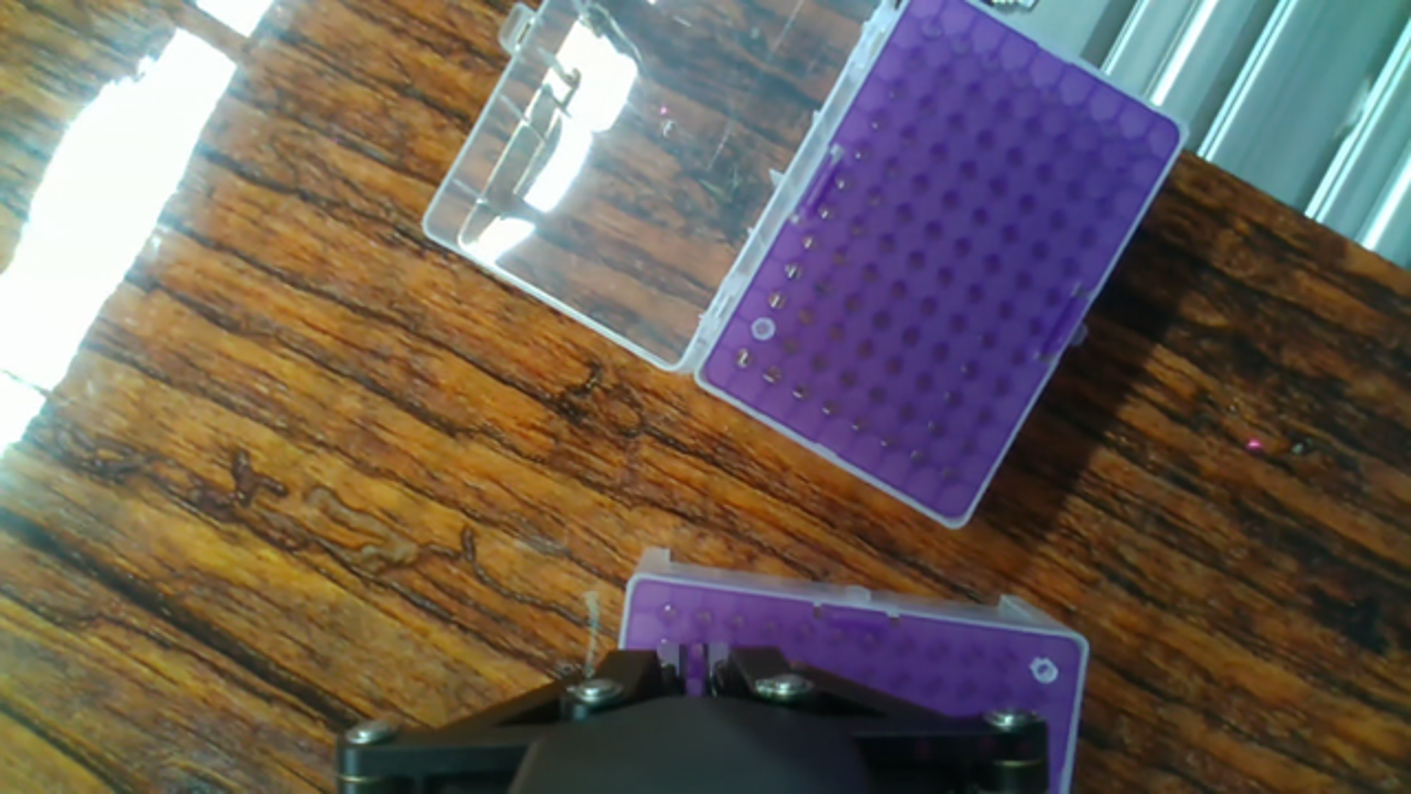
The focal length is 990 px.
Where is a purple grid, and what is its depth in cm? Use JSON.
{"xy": [938, 263], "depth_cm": 26.1}
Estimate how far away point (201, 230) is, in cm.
30.0
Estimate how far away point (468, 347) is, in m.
0.302
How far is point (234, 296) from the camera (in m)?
0.301
